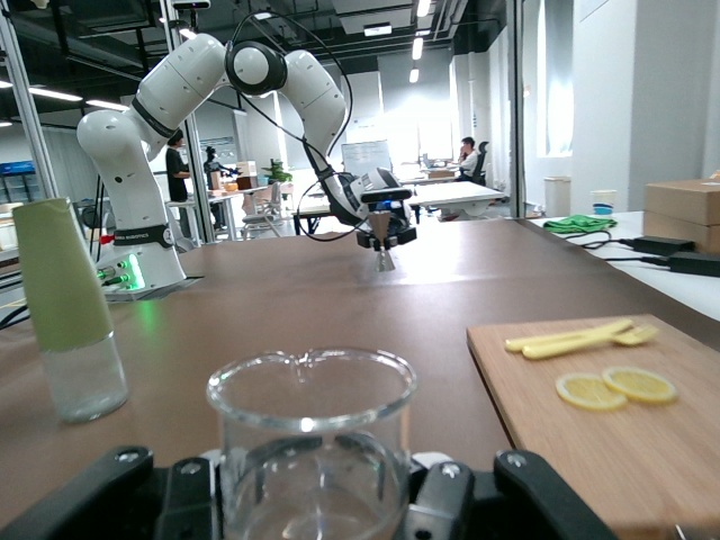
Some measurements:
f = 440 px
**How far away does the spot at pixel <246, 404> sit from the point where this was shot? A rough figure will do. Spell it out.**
thirteen centimetres

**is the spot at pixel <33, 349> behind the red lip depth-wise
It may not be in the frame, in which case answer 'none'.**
none

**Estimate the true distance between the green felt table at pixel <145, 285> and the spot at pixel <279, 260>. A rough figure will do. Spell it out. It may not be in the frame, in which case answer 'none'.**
none

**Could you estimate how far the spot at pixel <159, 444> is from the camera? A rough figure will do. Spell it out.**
forty-one centimetres

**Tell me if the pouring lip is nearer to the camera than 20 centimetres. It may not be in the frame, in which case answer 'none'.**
yes

